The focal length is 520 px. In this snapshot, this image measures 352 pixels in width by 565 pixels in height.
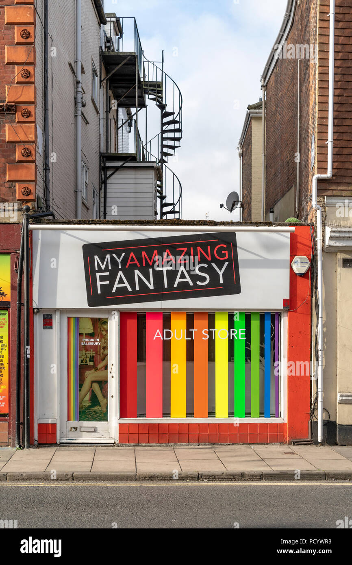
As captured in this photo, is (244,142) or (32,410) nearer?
(32,410)

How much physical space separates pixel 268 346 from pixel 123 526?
5.21 metres

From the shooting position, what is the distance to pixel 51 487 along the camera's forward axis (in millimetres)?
7879

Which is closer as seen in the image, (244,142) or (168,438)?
(168,438)

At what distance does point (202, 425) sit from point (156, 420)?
923 mm

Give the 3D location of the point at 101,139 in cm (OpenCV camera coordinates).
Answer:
(-273, -521, 1877)

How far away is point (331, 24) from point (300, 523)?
8.93 metres

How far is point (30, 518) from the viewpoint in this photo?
648cm

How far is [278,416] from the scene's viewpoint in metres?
10.4

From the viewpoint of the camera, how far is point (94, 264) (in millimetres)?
10141

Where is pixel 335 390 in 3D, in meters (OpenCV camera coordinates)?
(3.20, 2.16, 10.32)

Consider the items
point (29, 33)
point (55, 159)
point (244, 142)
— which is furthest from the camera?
point (244, 142)

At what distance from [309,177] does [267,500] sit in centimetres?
671

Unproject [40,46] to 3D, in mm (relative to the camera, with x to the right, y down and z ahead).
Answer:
(-2799, -4873, 10648)

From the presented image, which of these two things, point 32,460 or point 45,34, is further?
point 45,34

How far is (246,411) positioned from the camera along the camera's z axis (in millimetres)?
10422

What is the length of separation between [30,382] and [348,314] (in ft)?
20.9

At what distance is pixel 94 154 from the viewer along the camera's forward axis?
17266mm

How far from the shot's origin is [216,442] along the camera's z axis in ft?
33.6

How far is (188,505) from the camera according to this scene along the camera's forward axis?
7.05 metres

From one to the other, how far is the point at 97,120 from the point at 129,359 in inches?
421

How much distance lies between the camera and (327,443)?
10266 mm

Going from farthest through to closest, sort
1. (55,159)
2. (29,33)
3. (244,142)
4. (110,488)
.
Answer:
1. (244,142)
2. (55,159)
3. (29,33)
4. (110,488)
